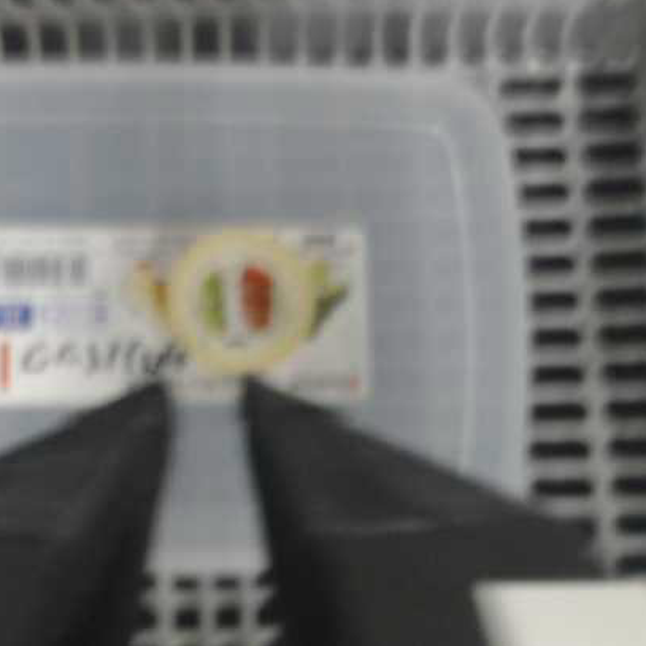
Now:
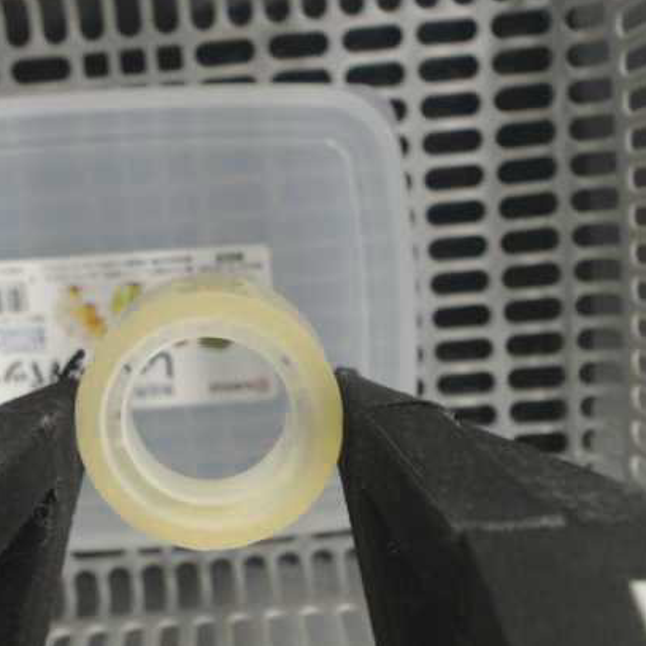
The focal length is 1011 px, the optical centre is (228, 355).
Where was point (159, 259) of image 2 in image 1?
[241, 237]
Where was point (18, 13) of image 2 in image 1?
[91, 37]
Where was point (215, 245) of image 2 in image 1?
[303, 226]
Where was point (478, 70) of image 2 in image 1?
[560, 125]
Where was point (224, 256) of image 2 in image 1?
[313, 239]
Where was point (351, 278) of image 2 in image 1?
[453, 273]
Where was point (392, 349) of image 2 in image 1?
[498, 356]
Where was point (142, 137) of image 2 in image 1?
[231, 109]
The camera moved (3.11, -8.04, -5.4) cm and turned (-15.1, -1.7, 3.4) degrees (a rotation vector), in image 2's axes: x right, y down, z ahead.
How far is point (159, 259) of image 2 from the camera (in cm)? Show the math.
Match in image 1: (241, 237)
Lens distortion: small
Corrected for the turn = (241, 237) rotated by (15.1, 1.7, -3.4) degrees = (257, -50)
Disparity in y = -50 - 259 = -309 px
Pixels from centre = -50 - 355 = -405 px
Depth = (focal length · move down - pixels from centre · move ahead) / disparity = (1011 · (-8.04) - (-405) · (-5.4)) / (-309) = (-8128.44 - 2187) / (-309) = -10315.44 / (-309) = 33.4 cm
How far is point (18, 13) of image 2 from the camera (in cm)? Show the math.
Match in image 1: (91, 37)
Lens distortion: small
Corrected for the turn = (91, 37) rotated by (15.1, 1.7, -3.4) degrees = (76, -279)
Disparity in y = -279 - 13 = -292 px
Pixels from centre = -279 - 355 = -634 px
Depth = (focal length · move down - pixels from centre · move ahead) / disparity = (1011 · (-8.04) - (-634) · (-5.4)) / (-292) = (-8128.44 - 3423.6) / (-292) = -11552.04 / (-292) = 39.6 cm
